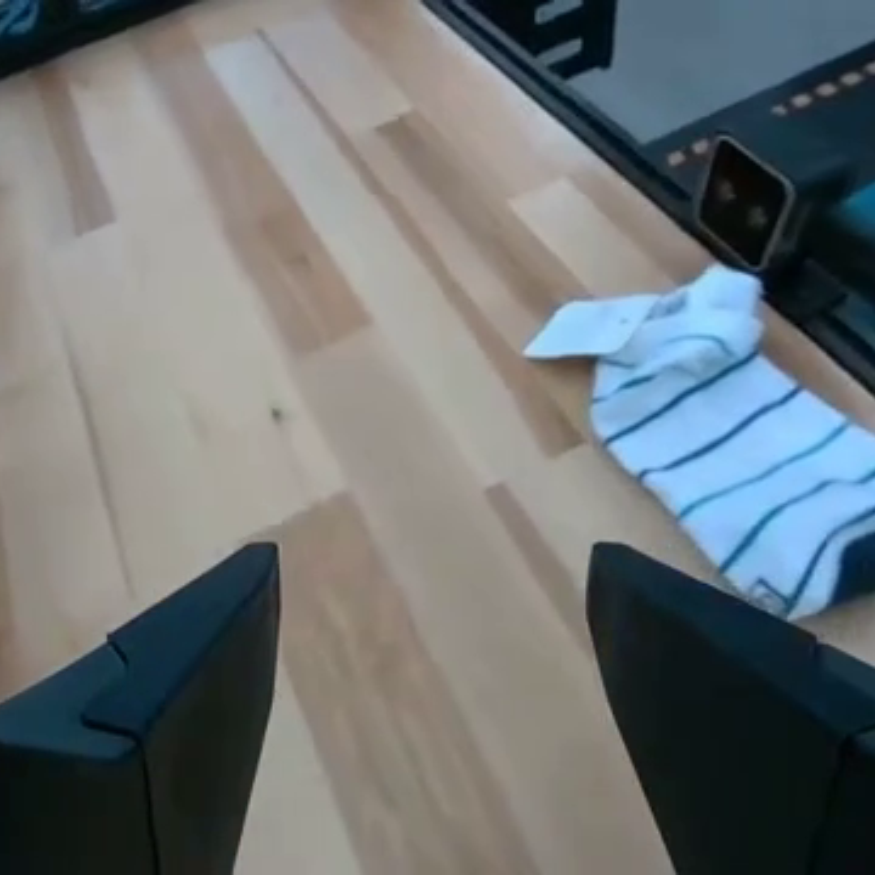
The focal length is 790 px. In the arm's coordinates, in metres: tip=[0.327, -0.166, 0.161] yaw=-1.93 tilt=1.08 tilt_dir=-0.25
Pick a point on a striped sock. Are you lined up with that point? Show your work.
Striped sock: pixel (749, 450)
Spot straight below the gripper: (508, 851)
Error right in the image: about 0.094 m
Error up in the image: about 0.113 m
Image right, in the arm's axes = (cos(yaw), sin(yaw)) = (cos(-1.93), sin(-1.93)) = (-0.352, -0.936)
Image up, in the arm's axes = (-sin(yaw), cos(yaw)) = (0.936, -0.352)
Move = error right * image right + error up * image up = 0.094 * (-0.352, -0.936) + 0.113 * (0.936, -0.352) = (0.073, -0.128) m
New position = tip + move = (0.327, -0.166) + (0.073, -0.128) = (0.400, -0.294) m
Length of the move = sqrt(0.073^2 + (-0.128)^2) = 0.147 m
Lined up (within 0.02 m)? 0.147 >= 0.02, so no
